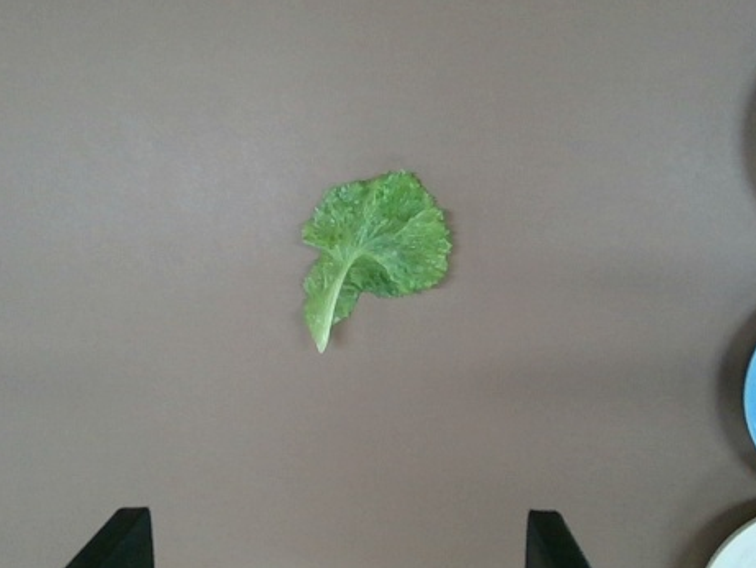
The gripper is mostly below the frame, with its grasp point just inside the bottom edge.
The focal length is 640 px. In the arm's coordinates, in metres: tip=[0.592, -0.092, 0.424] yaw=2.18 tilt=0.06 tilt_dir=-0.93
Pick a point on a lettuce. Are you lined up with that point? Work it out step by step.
Lettuce: pixel (374, 247)
Spot straight below the gripper: (398, 331)
Gap right in the image ~ -0.019 m
Gap up in the image ~ 0.078 m
Image right, in the arm's axes = (cos(yaw), sin(yaw)) = (cos(2.18), sin(2.18)) = (-0.572, 0.820)
Image up, in the arm's axes = (-sin(yaw), cos(yaw)) = (-0.820, -0.572)
Move = gap right * image right + gap up * image up = -0.019 * (-0.572, 0.820) + 0.078 * (-0.820, -0.572) = (-0.053, -0.060) m
New position = tip + move = (0.592, -0.092) + (-0.053, -0.060) = (0.539, -0.152) m
Distance to move = sqrt((-0.053)**2 + (-0.060)**2) = 0.080 m
Lined up (within 0.02 m)? 0.080 >= 0.02, so no
